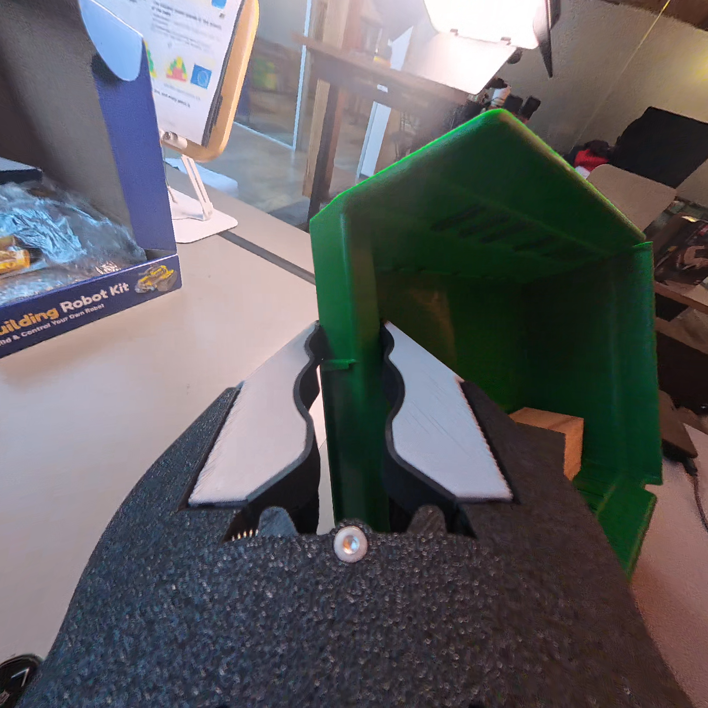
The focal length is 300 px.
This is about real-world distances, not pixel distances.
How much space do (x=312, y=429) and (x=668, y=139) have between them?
188.8 centimetres

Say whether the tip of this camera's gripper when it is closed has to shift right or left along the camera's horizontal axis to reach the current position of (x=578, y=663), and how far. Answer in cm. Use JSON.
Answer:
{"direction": "right", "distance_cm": 3.0}

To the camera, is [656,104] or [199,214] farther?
[656,104]

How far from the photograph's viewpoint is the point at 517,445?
0.07 m

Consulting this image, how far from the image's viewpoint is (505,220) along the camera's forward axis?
165 millimetres

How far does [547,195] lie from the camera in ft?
0.48

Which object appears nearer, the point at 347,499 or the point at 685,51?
the point at 347,499

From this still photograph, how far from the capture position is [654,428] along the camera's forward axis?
24.4 cm

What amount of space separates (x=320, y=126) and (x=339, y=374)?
9.661 ft

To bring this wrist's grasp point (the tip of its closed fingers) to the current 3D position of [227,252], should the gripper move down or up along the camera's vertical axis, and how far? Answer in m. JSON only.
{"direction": "up", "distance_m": 0.180}

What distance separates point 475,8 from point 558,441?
1.726 ft

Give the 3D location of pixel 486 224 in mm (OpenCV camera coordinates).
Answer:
(74, -72, 165)

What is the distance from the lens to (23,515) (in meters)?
0.23

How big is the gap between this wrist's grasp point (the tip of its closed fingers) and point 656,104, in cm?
400.3

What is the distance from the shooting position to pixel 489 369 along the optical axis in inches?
10.43

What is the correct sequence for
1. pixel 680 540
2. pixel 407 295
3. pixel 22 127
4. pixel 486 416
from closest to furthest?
pixel 486 416 < pixel 407 295 < pixel 680 540 < pixel 22 127

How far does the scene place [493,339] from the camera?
0.886ft

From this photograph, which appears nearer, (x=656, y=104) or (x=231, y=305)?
(x=231, y=305)

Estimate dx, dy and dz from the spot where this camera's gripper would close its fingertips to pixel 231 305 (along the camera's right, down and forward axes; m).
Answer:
(-0.192, -0.061, 0.311)

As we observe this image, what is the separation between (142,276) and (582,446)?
1.787 feet

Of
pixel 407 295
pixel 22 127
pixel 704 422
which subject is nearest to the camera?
pixel 407 295

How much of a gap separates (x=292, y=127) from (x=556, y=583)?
5.20 m

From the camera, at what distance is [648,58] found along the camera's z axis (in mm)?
2379

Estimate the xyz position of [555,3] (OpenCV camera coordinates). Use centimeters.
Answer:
(20.8, -36.0, 30.5)

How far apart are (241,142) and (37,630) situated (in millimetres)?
4456

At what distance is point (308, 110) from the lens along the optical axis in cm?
389.5

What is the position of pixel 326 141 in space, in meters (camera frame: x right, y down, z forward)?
(-0.185, -1.431, 1.996)
